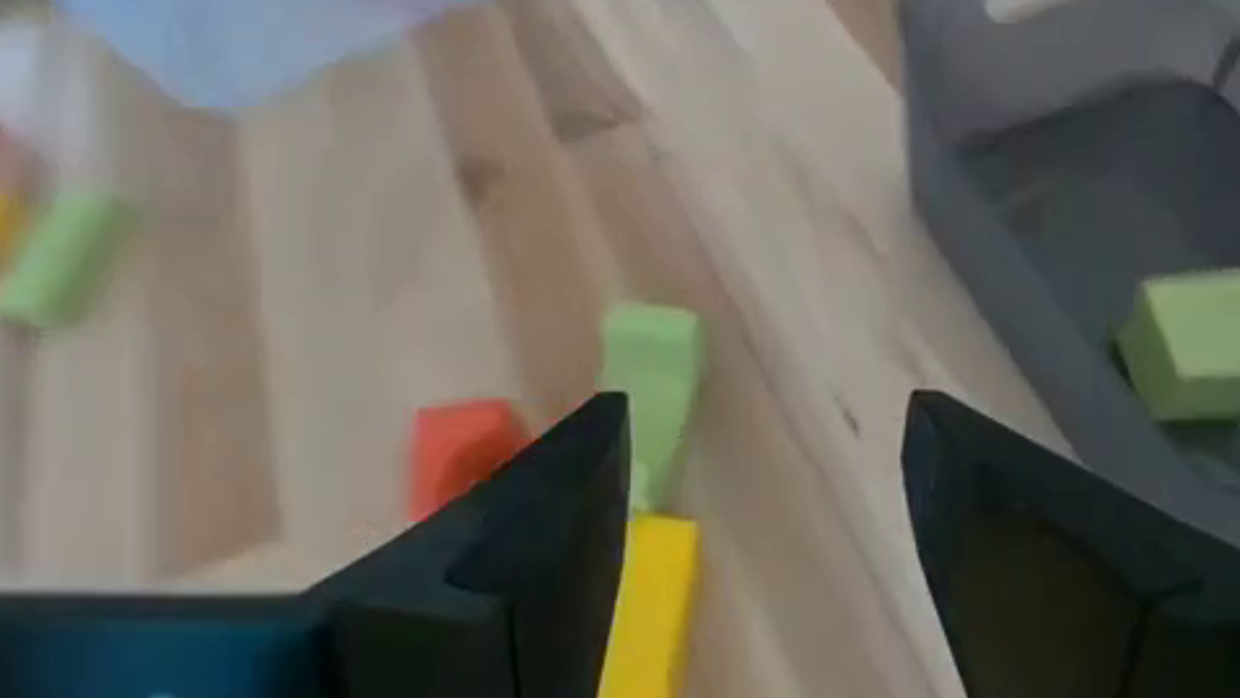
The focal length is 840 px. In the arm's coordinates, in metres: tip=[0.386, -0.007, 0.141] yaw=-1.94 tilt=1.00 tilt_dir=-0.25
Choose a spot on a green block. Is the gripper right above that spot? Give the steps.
Green block: pixel (649, 369)
Going straight down, the gripper lands at: (827, 668)
Offset right in the picture ≈ -0.046 m
Offset up in the picture ≈ 0.082 m
Picture right, in the arm's axes = (cos(yaw), sin(yaw)) = (cos(-1.94), sin(-1.94)) = (-0.361, -0.933)
Picture up, in the arm's axes = (-sin(yaw), cos(yaw)) = (0.933, -0.361)
Move = offset right · picture right + offset up · picture up = -0.046 · (-0.361, -0.933) + 0.082 · (0.933, -0.361) = (0.093, 0.013) m
New position = tip + move = (0.386, -0.007) + (0.093, 0.013) = (0.479, 0.006) m
Length of the move = √(0.093² + 0.013²) = 0.094 m
Lined up (within 0.02 m)? 0.094 ≥ 0.02, so no
